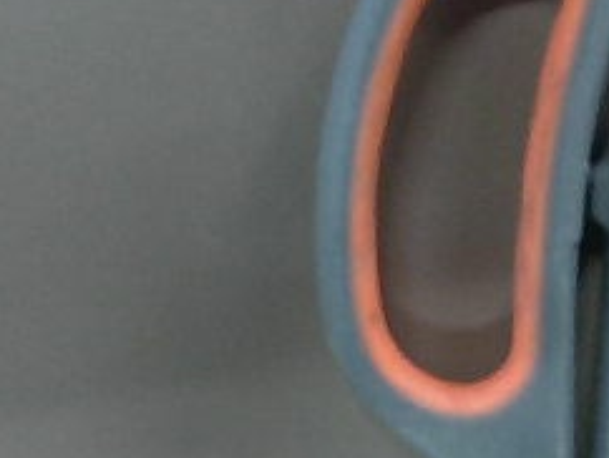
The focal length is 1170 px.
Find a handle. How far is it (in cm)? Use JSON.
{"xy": [494, 431], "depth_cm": 15.1}
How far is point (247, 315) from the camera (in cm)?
16.0
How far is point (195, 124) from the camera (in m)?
0.157
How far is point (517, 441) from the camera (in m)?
0.151
